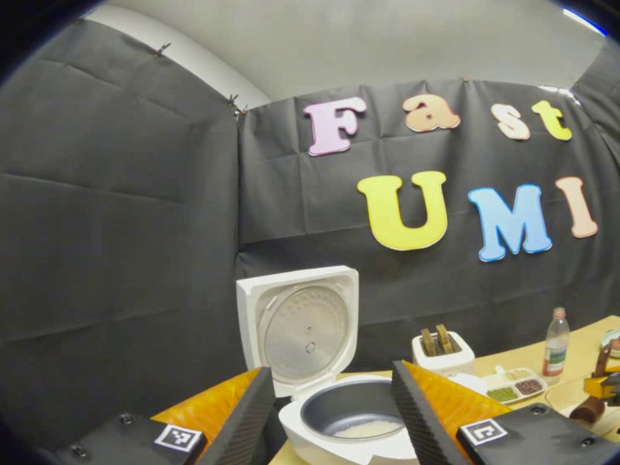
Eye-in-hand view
- how far past the spot at (143, 364) is the spot at (366, 289), depth-wise
(Unit: millimeters) Reply in plain English.
- Something like 358 mm.
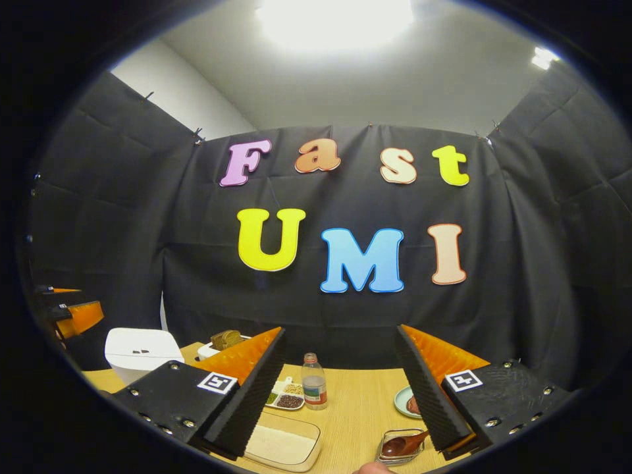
- how far past the plastic bottle located at (313, 388) is the spot at (448, 315), depth-wise
(Unit: millimeters) Reply in plain English.
- Something like 313 mm.
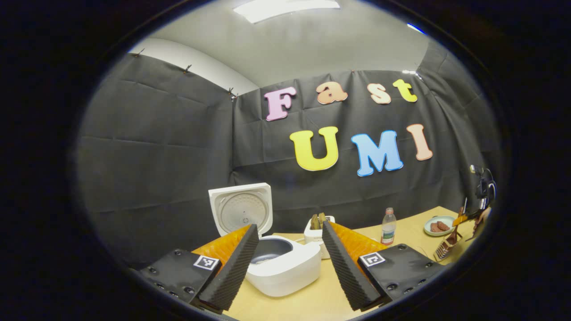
- how far past the spot at (388, 225) is the spot at (172, 101), depth-wise
(Unit: millimeters) Reply in plain English.
- Something like 298 mm.
